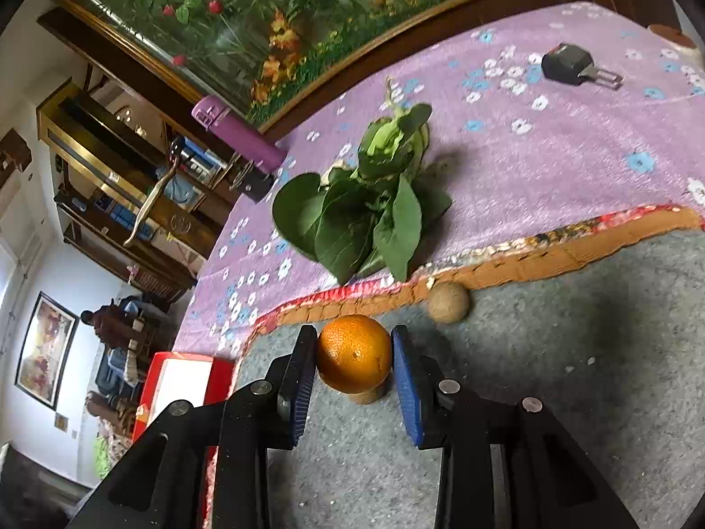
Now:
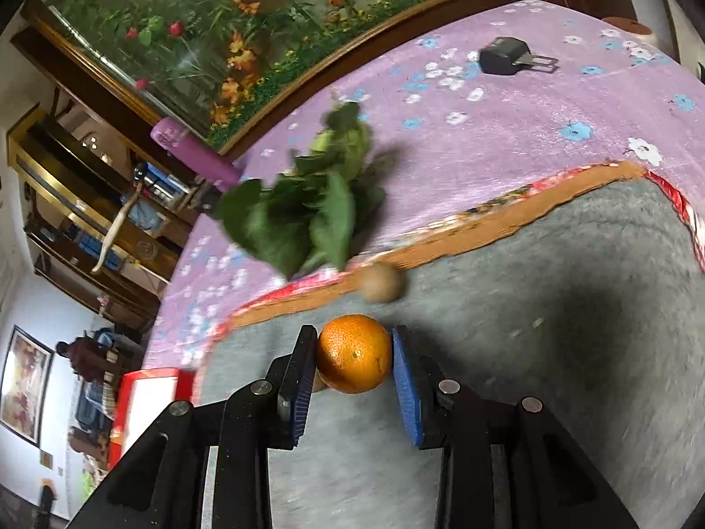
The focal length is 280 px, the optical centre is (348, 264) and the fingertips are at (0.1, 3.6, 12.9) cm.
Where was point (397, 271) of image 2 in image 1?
[465, 291]
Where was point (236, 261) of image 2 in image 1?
[281, 250]
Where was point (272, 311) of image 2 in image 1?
[323, 311]
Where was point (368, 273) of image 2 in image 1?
[435, 289]
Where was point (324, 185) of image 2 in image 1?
[390, 189]
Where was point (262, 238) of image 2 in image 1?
[319, 238]
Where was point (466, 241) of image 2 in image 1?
[535, 269]
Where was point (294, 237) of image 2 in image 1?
[354, 239]
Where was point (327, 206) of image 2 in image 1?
[391, 210]
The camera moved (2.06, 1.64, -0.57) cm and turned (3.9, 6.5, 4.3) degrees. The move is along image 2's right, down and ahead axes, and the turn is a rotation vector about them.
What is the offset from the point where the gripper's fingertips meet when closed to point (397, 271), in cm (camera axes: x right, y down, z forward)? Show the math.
Same point in image 1: (465, 291)
Lens distortion: too large to triangulate
Estimated depth ≈ 14.9 cm
Right of the camera = (x − centre x) × depth ÷ focal length = (397 − 348) × 14.9 ÷ 280 = 2.6 cm
Down from the camera = (y − centre y) × depth ÷ focal length = (271 − 264) × 14.9 ÷ 280 = 0.4 cm
Offset = (right, down, depth) − fingertips = (2.6, 0.4, 14.9) − (0.1, 3.6, 12.9) = (2.5, -3.2, 2.0) cm
If I closed now, would that point be between the fingertips? no
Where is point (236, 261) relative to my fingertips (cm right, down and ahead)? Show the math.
Same point in image 1: (281, 250)
Lens distortion: small
With the camera's turn undone = (281, 250) rotated by (-3.9, -6.5, -4.3) degrees = (246, 275)
Parallax in y = 275 − 261 = 14 px
Pixels from centre = 275 − 264 = 11 px
Depth = (focal length × move down − pixels from centre × move ahead) ÷ parallax = (280 × 1.64 − 11 × (-0.57)) ÷ 14 = (459.2 − (-6.27)) ÷ 14 = 465.47 ÷ 14 = 33.2 cm
Right of the camera ≈ -14.1 cm
Down from the camera ≈ -0.3 cm
Offset = (right, down, depth) − fingertips = (-14.1, -0.3, 33.2) − (0.1, 3.6, 12.9) = (-14.2, -3.9, 20.3) cm
If I closed now, would that point be between the fingertips? no
